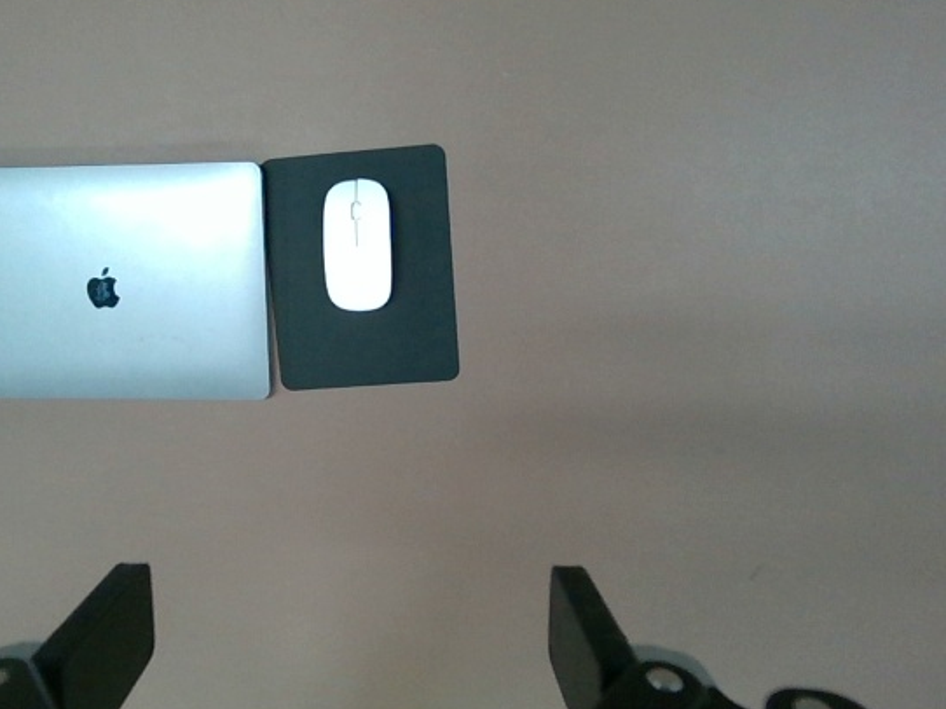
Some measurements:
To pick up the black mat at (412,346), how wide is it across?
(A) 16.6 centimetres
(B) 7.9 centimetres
A
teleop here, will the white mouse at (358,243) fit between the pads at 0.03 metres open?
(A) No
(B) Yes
A
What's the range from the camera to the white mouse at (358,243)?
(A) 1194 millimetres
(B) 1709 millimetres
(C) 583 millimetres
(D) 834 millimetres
C
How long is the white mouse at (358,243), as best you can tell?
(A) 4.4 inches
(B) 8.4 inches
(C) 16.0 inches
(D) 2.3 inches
A
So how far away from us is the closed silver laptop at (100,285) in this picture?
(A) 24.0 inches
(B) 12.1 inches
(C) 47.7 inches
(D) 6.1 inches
A
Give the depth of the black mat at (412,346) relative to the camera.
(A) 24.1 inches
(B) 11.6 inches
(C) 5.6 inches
A
